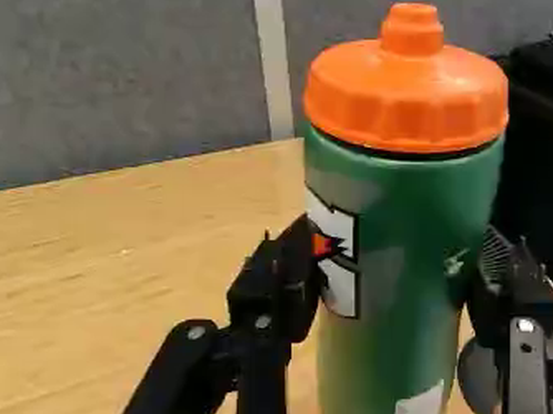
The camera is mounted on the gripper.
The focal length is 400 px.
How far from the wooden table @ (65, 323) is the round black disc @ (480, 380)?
0.364 m
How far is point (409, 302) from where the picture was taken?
0.137 m
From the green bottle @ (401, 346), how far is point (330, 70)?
0.106 m
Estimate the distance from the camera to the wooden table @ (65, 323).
0.430 m
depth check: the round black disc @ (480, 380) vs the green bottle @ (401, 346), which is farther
the round black disc
